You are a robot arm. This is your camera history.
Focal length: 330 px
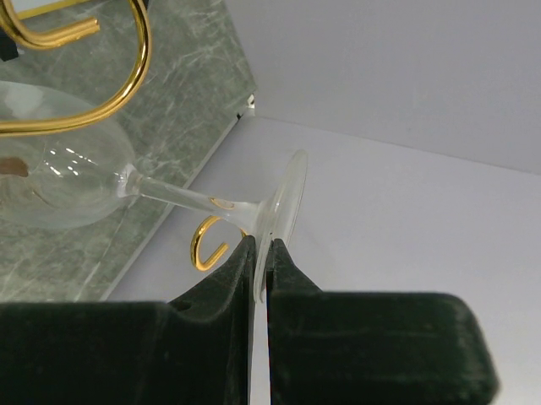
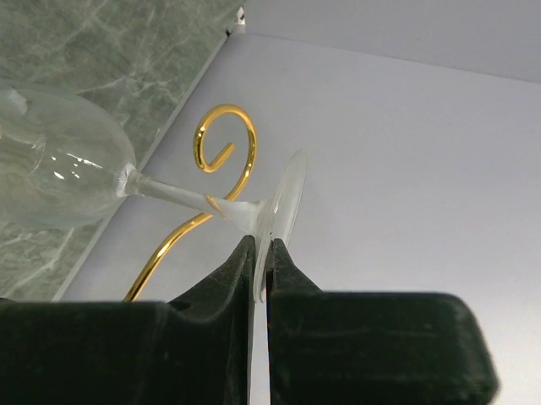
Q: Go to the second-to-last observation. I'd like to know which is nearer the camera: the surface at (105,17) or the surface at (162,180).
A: The surface at (105,17).
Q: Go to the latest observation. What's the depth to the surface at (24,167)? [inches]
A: 5.8 inches.
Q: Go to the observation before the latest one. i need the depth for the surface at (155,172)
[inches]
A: 18.5 inches.
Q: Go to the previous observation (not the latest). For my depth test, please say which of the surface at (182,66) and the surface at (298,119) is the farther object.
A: The surface at (298,119).
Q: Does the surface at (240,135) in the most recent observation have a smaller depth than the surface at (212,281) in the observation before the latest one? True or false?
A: False.
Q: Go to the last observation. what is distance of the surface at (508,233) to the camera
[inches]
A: 14.2 inches.
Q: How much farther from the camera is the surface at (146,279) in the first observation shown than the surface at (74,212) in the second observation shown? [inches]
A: 13.1 inches.
